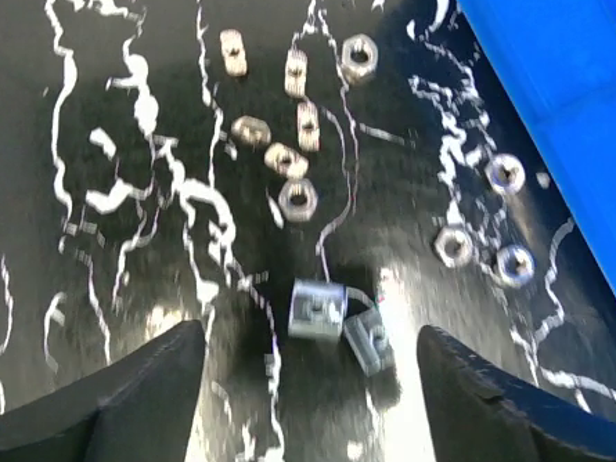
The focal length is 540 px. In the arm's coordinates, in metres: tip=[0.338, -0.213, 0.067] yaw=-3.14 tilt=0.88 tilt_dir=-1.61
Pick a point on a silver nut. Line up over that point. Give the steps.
Silver nut: pixel (360, 51)
Where the gripper would land: (305, 326)
Gap right in the picture: about 0.019 m
Gap up in the picture: about 0.102 m
Picture right, in the arm's axes = (cos(yaw), sin(yaw)) = (cos(-3.14), sin(-3.14)) = (-1.000, -0.002)
Picture up, in the arm's axes = (-sin(yaw), cos(yaw)) = (0.002, -1.000)
Move = gap right * picture right + gap up * picture up = 0.019 * (-1.000, -0.002) + 0.102 * (0.002, -1.000) = (-0.019, -0.102) m
Goal = tip + move = (0.338, -0.213) + (-0.019, -0.102) = (0.319, -0.315) m
Distance to move = sqrt((-0.019)^2 + (-0.102)^2) = 0.104 m
Lined up before the move (within 0.02 m)? 0.104 >= 0.02, so no
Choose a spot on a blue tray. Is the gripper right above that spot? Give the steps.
Blue tray: pixel (609, 35)
Where the gripper would land: (305, 326)
Gap right in the picture: about 0.078 m
Gap up in the picture: about 0.083 m
Picture right, in the arm's axes = (cos(yaw), sin(yaw)) = (cos(-3.14), sin(-3.14)) = (-1.000, -0.002)
Picture up, in the arm's axes = (-sin(yaw), cos(yaw)) = (0.002, -1.000)
Move = gap right * picture right + gap up * picture up = 0.078 * (-1.000, -0.002) + 0.083 * (0.002, -1.000) = (-0.078, -0.083) m
Goal = tip + move = (0.338, -0.213) + (-0.078, -0.083) = (0.260, -0.296) m
Distance to move = sqrt((-0.078)^2 + (-0.083)^2) = 0.114 m
Lined up (within 0.02 m)? 0.114 >= 0.02, so no
